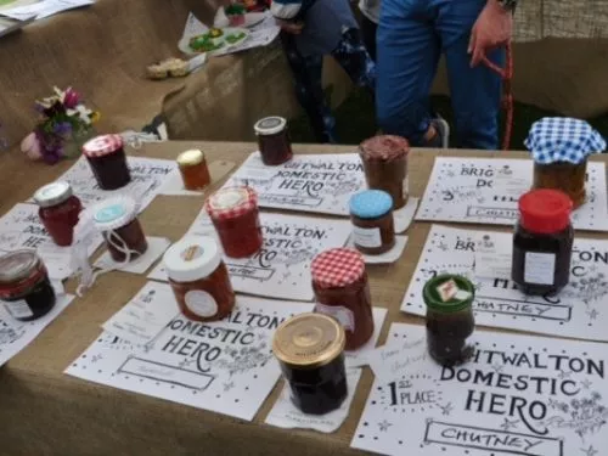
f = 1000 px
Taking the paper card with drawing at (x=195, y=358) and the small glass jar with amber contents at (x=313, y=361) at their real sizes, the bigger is the paper card with drawing.
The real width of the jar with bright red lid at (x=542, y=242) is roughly 6.8 centimeters.
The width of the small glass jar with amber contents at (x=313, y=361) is 6.9 centimeters.
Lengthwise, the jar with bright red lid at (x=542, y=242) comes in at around 12.2 centimeters.
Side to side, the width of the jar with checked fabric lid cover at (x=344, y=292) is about 6.6 centimeters.
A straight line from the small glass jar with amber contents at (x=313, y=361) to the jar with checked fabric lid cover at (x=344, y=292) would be 11.5 centimeters long.
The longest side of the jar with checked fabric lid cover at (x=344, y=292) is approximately 11.7 centimeters.
